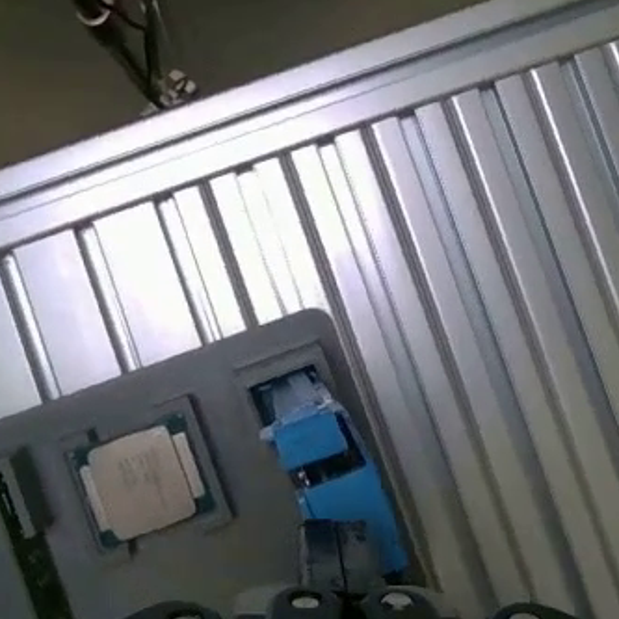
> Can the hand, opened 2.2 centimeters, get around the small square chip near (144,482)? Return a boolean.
false
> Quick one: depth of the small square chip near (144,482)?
Looking through the camera, the small square chip near (144,482) is about 0.311 meters away.
